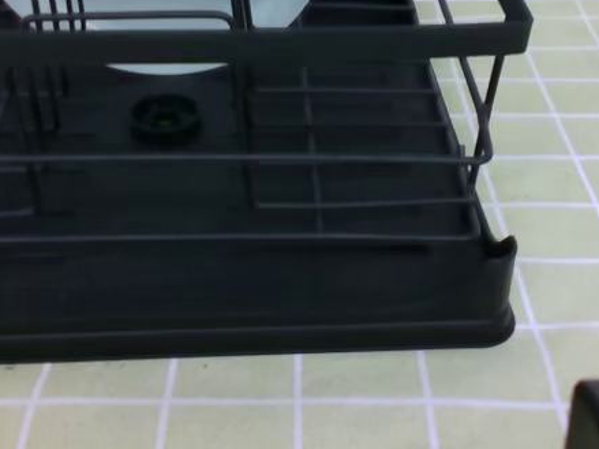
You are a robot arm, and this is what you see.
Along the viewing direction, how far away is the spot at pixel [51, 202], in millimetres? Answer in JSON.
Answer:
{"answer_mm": 364}
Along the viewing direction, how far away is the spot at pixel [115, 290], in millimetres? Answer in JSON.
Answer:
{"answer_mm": 327}
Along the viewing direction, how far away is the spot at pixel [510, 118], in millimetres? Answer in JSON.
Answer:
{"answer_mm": 453}
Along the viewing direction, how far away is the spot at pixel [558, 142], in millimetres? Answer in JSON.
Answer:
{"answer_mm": 435}
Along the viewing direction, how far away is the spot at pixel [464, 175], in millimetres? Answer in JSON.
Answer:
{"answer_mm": 369}
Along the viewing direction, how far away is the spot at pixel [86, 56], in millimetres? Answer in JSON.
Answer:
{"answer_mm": 262}
